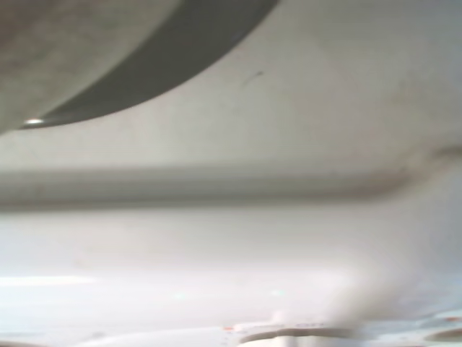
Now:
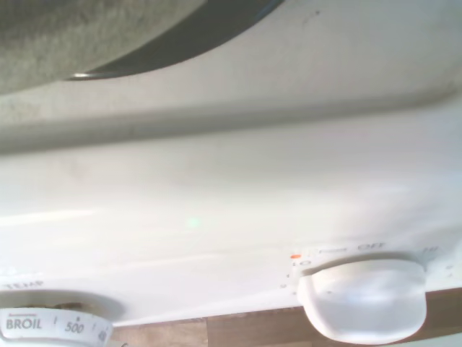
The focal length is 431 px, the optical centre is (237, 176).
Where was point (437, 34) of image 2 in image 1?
[392, 106]
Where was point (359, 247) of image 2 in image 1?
[298, 324]
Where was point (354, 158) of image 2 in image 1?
[279, 250]
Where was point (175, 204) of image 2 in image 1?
[73, 286]
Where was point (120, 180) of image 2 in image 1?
[12, 257]
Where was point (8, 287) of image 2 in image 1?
out of view
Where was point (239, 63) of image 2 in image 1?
[166, 124]
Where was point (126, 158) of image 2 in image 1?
[20, 232]
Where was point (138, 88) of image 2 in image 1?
[49, 144]
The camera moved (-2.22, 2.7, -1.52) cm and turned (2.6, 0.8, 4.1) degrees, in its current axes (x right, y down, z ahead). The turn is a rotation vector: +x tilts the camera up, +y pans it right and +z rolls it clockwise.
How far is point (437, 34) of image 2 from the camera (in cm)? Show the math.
In image 1: (392, 106)
Lens distortion: small
With the camera's turn undone = (392, 106) rotated by (-2.6, -0.8, -4.1) degrees = (380, 116)
Disparity in y = 116 - 34 = 82 px
Pixels from centre = 116 - 176 = -60 px
Depth = (focal length * move down - pixels from centre * move ahead) / disparity = (431 * 2.7 - (-60) * (-1.52)) / 82 = (1163.7 - 91.2) / 82 = 1072.5 / 82 = 13.1 cm
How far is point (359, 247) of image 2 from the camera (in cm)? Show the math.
In image 1: (298, 324)
Lens distortion: small
With the camera's turn undone = (298, 324) rotated by (-2.6, -0.8, -4.1) degrees = (304, 341)
Disparity in y = 341 - 247 = 94 px
Pixels from centre = 341 - 176 = 165 px
Depth = (focal length * move down - pixels from centre * move ahead) / disparity = (431 * 2.7 - 165 * (-1.52)) / 94 = (1163.7 - (-250.8)) / 94 = 1414.5 / 94 = 15.0 cm
